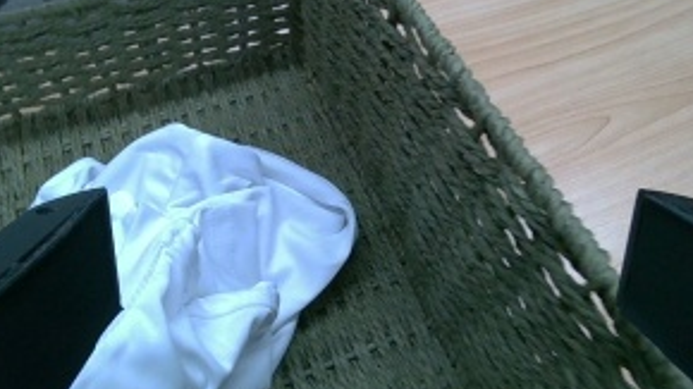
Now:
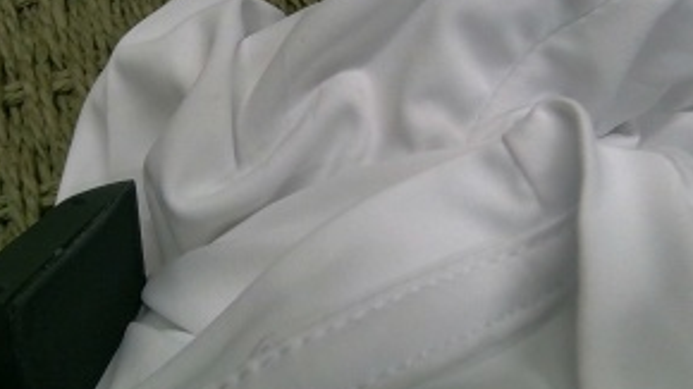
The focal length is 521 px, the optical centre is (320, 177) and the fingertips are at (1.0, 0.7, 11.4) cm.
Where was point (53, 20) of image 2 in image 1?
[18, 177]
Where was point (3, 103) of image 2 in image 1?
out of view
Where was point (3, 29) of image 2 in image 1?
out of view
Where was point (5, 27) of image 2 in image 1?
out of view
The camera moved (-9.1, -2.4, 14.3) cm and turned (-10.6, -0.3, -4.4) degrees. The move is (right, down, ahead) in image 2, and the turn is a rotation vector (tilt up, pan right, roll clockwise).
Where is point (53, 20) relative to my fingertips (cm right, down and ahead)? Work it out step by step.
In image 1: (18, 177)
Lens distortion: small
With the camera's turn undone = (18, 177) rotated by (10.6, 0.3, 4.4) degrees = (20, 56)
Disparity in y = 56 − 20 = 36 px
Pixels from centre = 56 − 177 = -121 px
Depth = (focal length × move down − pixels from centre × move ahead) / disparity = (521 × (-2.4) − (-121) × 14.3) / 36 = (-1250.4 − (-1730.3)) / 36 = 479.9 / 36 = 13.3 cm
Right of the camera = (x − centre x) × depth / focal length = (53 − 320) × 13.3 / 521 = -6.8 cm
Down from the camera = (y − centre y) × depth / focal length = (20 − 177) × 13.3 / 521 = -4.0 cm
Offset = (right, down, depth) − fingertips = (-6.8, -4.0, 13.3) − (1.0, 0.7, 11.4) = (-7.8, -4.7, 1.9) cm
Between the fingers? no
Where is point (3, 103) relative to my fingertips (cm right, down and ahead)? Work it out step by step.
In image 1: out of view, so can't triangulate
Depth by eye ≈ 11.9 cm
Right of the camera = (x − centre x) × depth / focal length = (3 − 320) × 11.9 / 521 = -7.2 cm
Down from the camera = (y − centre y) × depth / focal length = (103 − 177) × 11.9 / 521 = -1.7 cm
Offset = (right, down, depth) − fingertips = (-7.2, -1.7, 11.9) − (1.0, 0.7, 11.4) = (-8.2, -2.4, 0.5) cm
Between the fingers? no
